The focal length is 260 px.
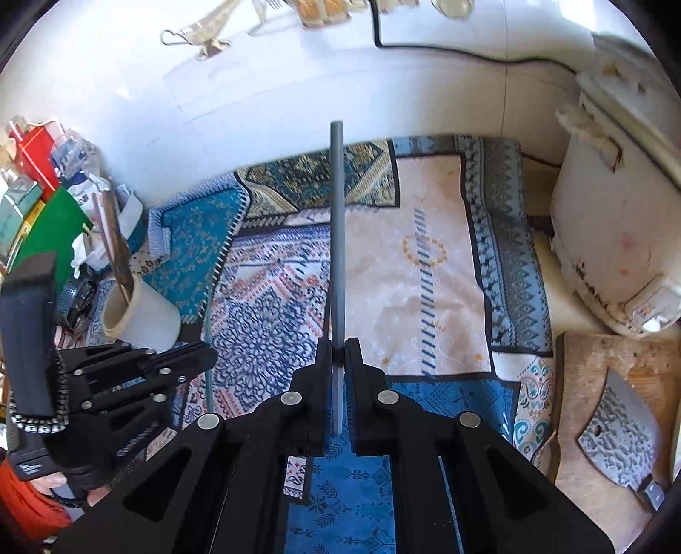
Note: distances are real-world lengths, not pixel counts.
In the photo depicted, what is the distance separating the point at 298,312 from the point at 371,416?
0.221 metres

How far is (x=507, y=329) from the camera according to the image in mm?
214

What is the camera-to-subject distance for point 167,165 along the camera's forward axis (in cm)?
38.4

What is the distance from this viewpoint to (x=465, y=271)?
0.263m

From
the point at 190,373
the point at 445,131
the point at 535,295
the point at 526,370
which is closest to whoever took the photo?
the point at 190,373

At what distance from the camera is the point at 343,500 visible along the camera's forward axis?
0.179m

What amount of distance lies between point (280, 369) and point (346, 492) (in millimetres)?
144

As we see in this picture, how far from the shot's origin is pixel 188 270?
1.244 ft

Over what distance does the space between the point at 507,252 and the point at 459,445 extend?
0.278 metres

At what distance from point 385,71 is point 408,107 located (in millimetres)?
56

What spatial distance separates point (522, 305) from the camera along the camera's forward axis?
227 millimetres

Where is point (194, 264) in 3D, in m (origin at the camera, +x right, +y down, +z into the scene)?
(-0.224, -0.027, 0.382)

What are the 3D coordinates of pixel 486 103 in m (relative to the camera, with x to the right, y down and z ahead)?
(0.188, -0.218, 0.225)

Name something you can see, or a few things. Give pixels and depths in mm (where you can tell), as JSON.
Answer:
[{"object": "wooden board", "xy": [588, 362]}, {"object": "white wall", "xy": [264, 111], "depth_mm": 294}, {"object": "cleaver", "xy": [617, 439]}, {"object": "grey chopstick", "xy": [337, 222]}]

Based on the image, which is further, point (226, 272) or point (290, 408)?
point (226, 272)

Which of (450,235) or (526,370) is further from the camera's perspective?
(450,235)

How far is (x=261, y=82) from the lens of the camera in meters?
0.255

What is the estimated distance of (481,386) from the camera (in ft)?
0.643
